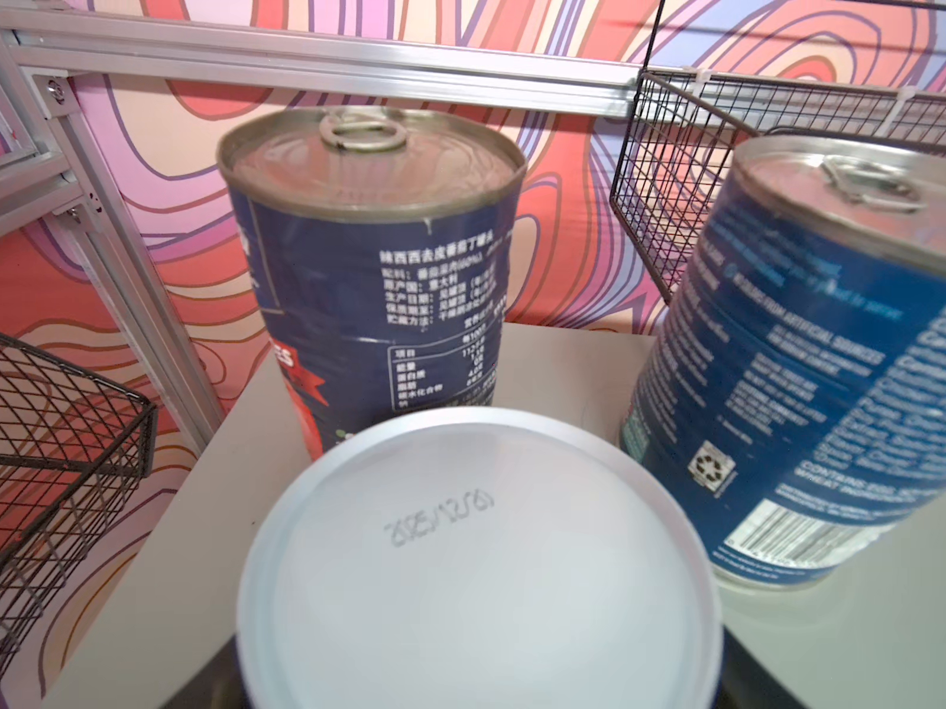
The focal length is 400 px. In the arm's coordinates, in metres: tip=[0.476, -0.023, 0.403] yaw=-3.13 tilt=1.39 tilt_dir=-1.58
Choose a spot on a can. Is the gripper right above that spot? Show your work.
Can: pixel (840, 377)
Where the gripper would land: (465, 642)
Gap right in the picture ≈ 0.075 m
Gap up in the picture ≈ 0.020 m
Picture right, in the arm's axes = (cos(yaw), sin(yaw)) = (cos(-3.13), sin(-3.13)) = (-1.000, -0.012)
Picture up, in the arm's axes = (-sin(yaw), cos(yaw)) = (0.012, -1.000)
Move = gap right · picture right + gap up · picture up = 0.075 · (-1.000, -0.012) + 0.020 · (0.012, -1.000) = (-0.075, -0.021) m
Target = tip + move = (0.476, -0.023) + (-0.075, -0.021) = (0.401, -0.044) m
Length of the move = √((-0.075)² + (-0.021)²) = 0.078 m
Lined up (within 0.02 m)? 0.078 ≥ 0.02, so no
